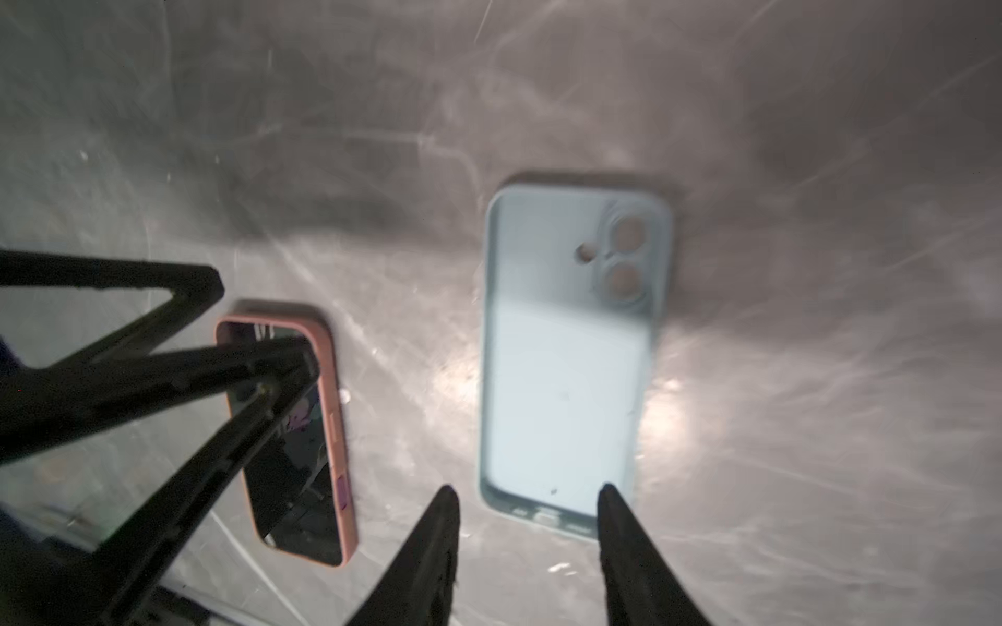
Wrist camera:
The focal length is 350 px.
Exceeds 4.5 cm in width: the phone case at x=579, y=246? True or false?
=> true
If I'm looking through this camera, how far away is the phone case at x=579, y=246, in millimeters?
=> 150 mm
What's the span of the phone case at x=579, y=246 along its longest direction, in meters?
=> 0.159 m
